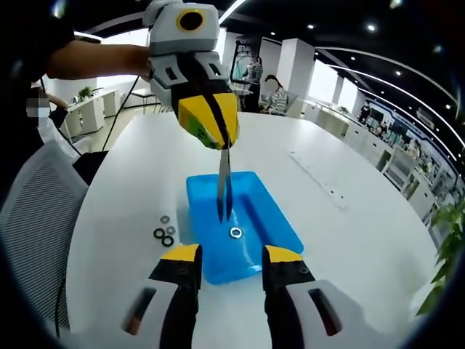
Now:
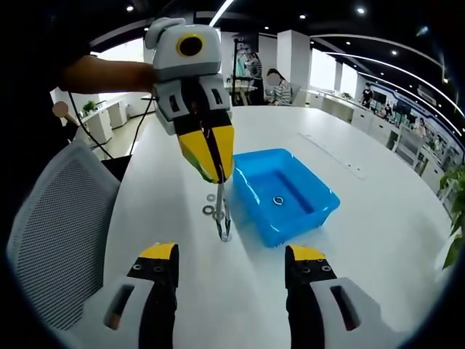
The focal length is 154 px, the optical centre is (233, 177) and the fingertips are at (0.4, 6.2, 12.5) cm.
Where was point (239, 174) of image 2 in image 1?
[191, 199]
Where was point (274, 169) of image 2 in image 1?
[240, 193]
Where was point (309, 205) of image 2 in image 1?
[271, 241]
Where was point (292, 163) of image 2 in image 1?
[259, 191]
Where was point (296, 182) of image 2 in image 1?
[261, 213]
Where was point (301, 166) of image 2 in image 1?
[267, 195]
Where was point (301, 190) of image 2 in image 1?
[265, 223]
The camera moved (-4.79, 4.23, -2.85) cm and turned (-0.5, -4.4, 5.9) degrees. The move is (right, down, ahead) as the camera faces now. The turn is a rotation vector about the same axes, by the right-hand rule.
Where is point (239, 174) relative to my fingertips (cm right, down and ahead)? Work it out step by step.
Same point in image 1: (191, 199)
Lens distortion: small
With the camera's turn undone = (191, 199) rotated by (0.5, 4.4, -5.9) degrees = (206, 201)
Shift in x = 206 − 239 = -33 px
Pixels from centre = 206 − 233 = -27 px
Depth = (focal length × move right − pixels from centre × move ahead) ÷ shift = (154 × (-4.79) − (-27) × (-2.85)) ÷ (-33) = (-737.66 − 76.95) ÷ (-33) = -814.61 ÷ (-33) = 24.7 cm
Right of the camera = (x − centre x) × depth ÷ focal length = (239 − 233) × 24.7 ÷ 154 = 1.0 cm
Down from the camera = (y − centre y) × depth ÷ focal length = (174 − 177) × 24.7 ÷ 154 = -0.5 cm
From the fingertips = (right, down, depth) − fingertips = (1.0, -0.5, 24.7) − (0.4, 6.2, 12.5) = (0.6, -6.7, 12.2) cm
Would the fingertips close on that exact spot? no
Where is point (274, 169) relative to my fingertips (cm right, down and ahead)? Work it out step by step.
Same point in image 1: (240, 193)
Lens distortion: small
With the camera's turn undone = (240, 193) rotated by (0.5, 4.4, -5.9) degrees = (253, 190)
Shift in x = 253 − 274 = -21 px
Pixels from centre = 253 − 233 = 20 px
Depth = (focal length × move right − pixels from centre × move ahead) ÷ shift = (154 × (-4.79) − 20 × (-2.85)) ÷ (-21) = (-737.66 − (-57)) ÷ (-21) = -680.66 ÷ (-21) = 32.4 cm
Right of the camera ≈ 8.8 cm
Down from the camera ≈ -1.8 cm
From the fingertips = (right, down, depth) − fingertips = (8.8, -1.8, 32.4) − (0.4, 6.2, 12.5) = (8.4, -8.0, 19.9) cm
Would the fingertips close on that exact spot? no
